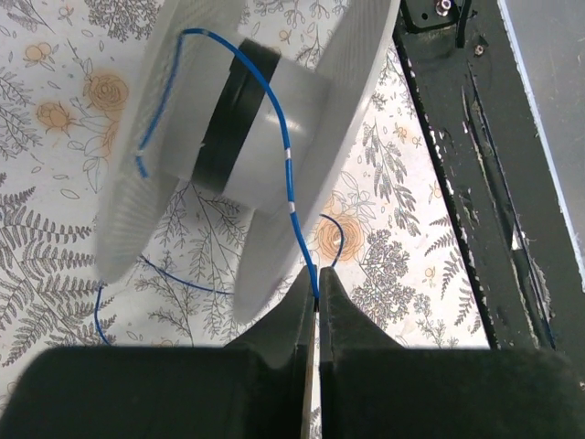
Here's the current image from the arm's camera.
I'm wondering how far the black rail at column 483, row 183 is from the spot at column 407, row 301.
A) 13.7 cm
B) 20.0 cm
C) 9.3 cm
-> A
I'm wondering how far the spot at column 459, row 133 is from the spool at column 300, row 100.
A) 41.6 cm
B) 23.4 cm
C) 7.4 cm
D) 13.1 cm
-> B
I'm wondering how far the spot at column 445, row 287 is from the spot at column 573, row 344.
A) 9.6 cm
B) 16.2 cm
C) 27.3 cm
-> B
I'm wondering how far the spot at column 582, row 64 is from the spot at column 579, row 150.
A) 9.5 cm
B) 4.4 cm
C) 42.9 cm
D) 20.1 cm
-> A
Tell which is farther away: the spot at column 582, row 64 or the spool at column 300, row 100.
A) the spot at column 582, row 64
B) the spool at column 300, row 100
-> A
